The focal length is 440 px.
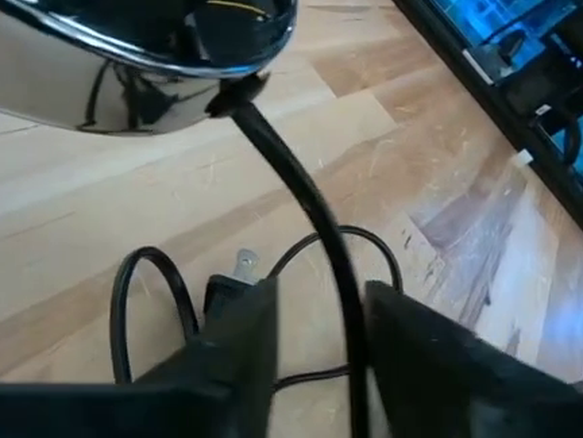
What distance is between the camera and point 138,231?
156 mm

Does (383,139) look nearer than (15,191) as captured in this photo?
No

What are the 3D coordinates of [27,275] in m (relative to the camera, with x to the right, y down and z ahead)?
(-0.079, 0.017, 0.125)

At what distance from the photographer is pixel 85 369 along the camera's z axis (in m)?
0.122

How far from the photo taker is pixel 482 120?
0.490 m

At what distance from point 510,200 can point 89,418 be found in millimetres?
436

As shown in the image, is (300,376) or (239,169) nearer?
(300,376)

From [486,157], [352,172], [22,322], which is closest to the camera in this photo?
[22,322]

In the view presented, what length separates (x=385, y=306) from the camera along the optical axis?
0.285 ft

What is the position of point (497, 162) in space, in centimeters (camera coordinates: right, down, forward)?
(20.5, -5.6, 44.7)

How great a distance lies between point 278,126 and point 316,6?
7.05 inches

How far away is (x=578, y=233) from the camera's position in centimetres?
48.6

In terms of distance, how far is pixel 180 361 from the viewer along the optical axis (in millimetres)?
63

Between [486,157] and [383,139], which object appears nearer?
[383,139]

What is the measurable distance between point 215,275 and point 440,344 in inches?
4.29

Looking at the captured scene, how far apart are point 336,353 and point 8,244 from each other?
12.9 centimetres

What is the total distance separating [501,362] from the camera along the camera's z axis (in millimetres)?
65

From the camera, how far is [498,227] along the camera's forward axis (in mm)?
361

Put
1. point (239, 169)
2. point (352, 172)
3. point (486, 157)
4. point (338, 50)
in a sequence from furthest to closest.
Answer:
point (486, 157)
point (338, 50)
point (352, 172)
point (239, 169)

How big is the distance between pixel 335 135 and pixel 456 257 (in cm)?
11.3

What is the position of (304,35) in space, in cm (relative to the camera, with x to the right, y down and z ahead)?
(0.9, -13.6, 32.5)

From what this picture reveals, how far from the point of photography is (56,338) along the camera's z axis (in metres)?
0.122
